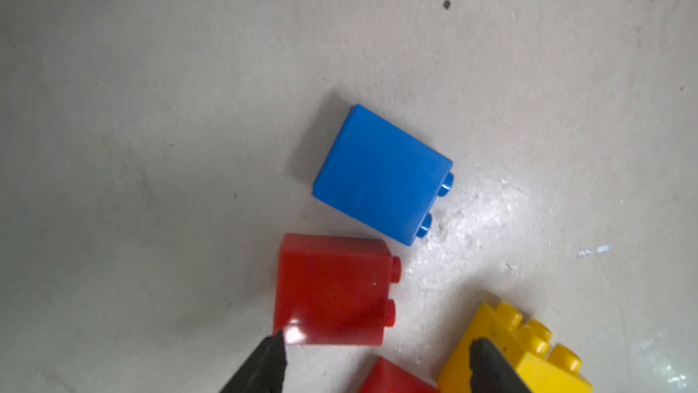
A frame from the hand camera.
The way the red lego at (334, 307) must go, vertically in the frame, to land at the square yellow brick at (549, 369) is down.
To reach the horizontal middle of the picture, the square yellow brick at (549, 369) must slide left.
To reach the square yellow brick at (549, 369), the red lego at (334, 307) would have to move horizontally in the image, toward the right.
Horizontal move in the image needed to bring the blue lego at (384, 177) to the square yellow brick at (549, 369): right.
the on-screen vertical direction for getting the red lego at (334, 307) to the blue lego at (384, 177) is up
